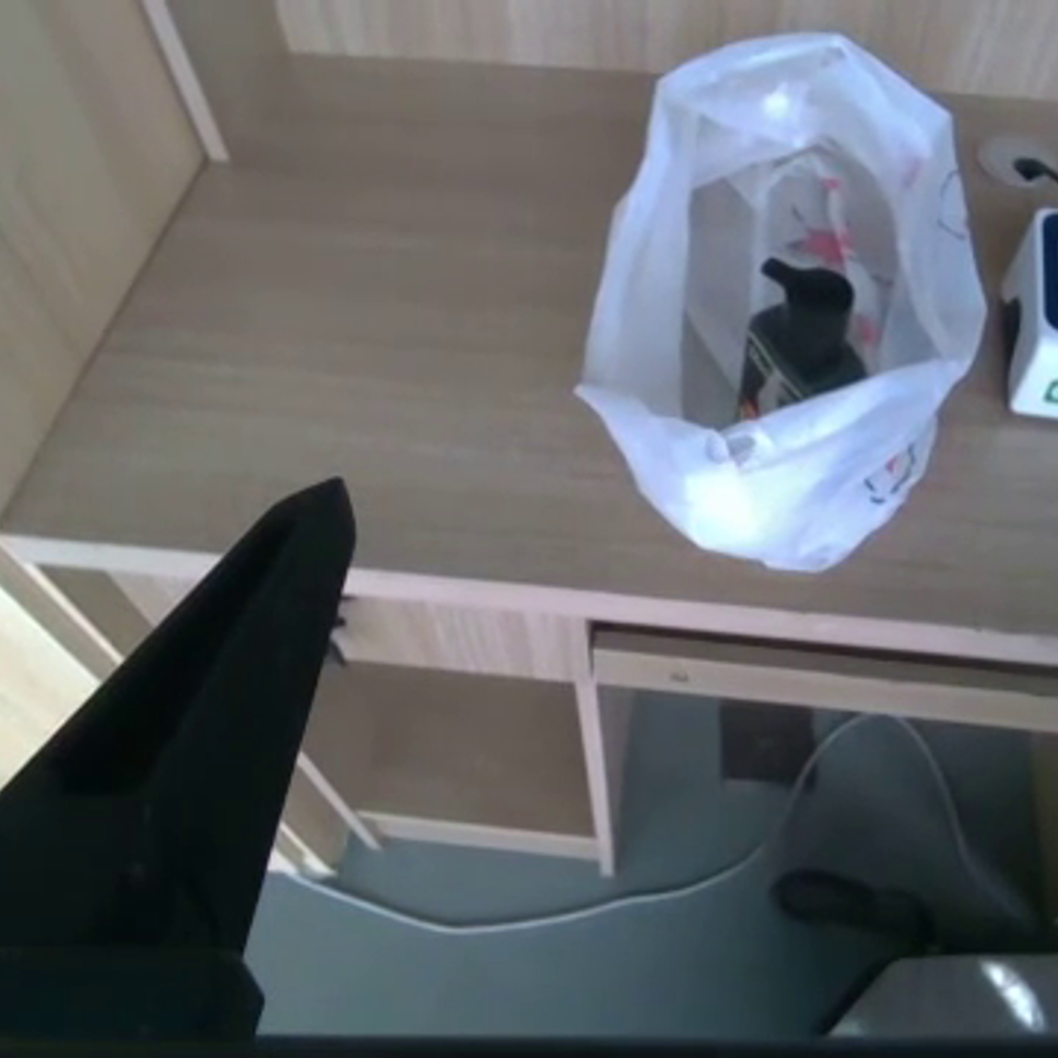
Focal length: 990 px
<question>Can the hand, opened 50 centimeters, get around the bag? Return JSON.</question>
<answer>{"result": true}</answer>
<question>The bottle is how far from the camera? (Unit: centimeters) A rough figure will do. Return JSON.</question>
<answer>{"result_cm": 45}</answer>
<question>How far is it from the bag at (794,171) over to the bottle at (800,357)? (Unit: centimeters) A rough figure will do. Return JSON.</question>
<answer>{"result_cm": 26}</answer>
